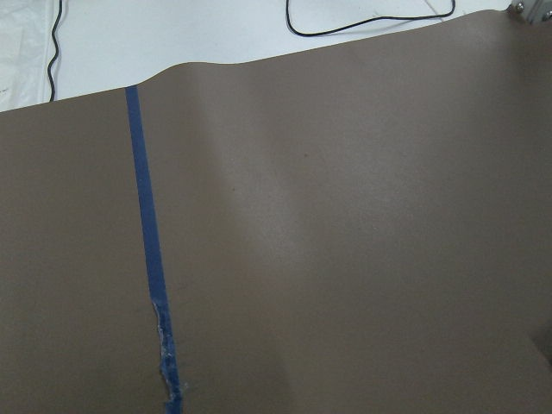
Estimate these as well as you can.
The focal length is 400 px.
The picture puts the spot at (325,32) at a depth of 22.0 inches.
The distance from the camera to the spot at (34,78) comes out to 20.4 inches.
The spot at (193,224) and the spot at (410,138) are 7.0 inches apart.
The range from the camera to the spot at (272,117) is 12.9 inches.
